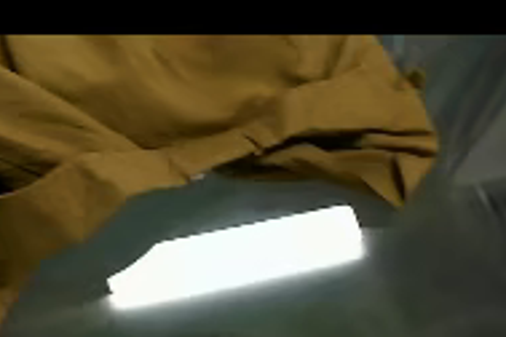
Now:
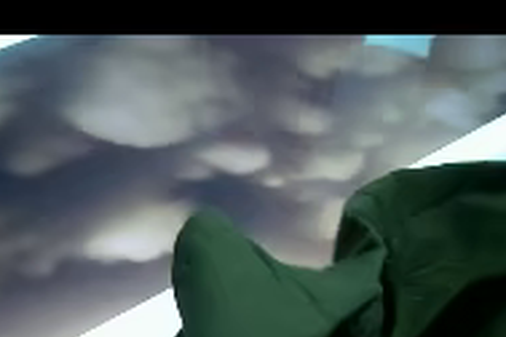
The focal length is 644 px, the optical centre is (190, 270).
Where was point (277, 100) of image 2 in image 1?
out of view
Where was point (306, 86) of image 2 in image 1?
out of view
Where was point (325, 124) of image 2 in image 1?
out of view
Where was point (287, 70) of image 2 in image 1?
out of view
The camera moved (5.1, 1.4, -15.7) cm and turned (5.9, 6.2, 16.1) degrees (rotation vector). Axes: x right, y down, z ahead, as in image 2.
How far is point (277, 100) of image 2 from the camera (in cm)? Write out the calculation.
Same point in image 1: out of view, so can't triangulate
Depth ≈ 65.1 cm
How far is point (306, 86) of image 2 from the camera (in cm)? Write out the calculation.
Same point in image 1: out of view, so can't triangulate
Depth ≈ 65.6 cm
